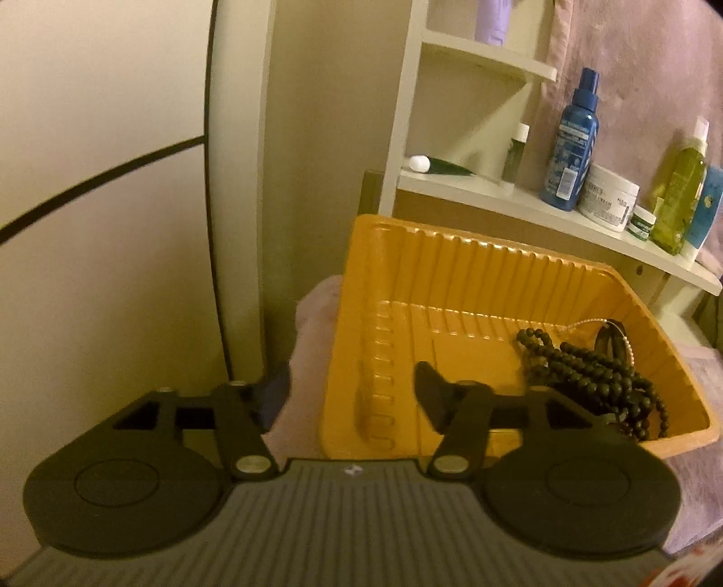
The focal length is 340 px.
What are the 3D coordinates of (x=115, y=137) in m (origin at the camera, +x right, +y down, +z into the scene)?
(-0.195, -0.125, 0.208)

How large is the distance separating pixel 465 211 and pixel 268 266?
301mm

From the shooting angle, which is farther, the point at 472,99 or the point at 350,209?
the point at 350,209

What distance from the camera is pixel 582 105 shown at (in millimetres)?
237

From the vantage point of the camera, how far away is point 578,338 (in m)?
0.257

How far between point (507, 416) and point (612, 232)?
1.031ft

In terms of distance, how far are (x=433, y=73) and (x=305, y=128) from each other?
0.165 meters

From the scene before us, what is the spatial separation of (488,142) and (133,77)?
14.29 inches

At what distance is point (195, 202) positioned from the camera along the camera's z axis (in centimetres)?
35.5

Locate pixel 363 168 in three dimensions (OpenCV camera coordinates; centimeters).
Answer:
(1.6, -14.7, 39.5)

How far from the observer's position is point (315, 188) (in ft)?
1.387

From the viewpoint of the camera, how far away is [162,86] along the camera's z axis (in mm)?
238

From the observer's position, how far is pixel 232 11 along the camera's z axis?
0.263 metres

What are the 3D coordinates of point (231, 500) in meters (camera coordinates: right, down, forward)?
(-0.021, 0.037, 0.048)

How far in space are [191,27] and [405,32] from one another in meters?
0.227

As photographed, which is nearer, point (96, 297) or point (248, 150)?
point (96, 297)

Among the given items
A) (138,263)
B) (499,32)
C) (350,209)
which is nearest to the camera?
(499,32)

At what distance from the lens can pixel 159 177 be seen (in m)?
0.283

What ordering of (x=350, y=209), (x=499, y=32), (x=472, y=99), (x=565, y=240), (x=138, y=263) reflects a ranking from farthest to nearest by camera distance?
(x=350, y=209)
(x=565, y=240)
(x=472, y=99)
(x=138, y=263)
(x=499, y=32)

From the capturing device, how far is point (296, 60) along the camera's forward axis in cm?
32.7

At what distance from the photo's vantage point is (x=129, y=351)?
0.949 ft

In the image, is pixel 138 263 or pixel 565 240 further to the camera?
pixel 565 240

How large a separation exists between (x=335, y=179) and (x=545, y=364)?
320 millimetres
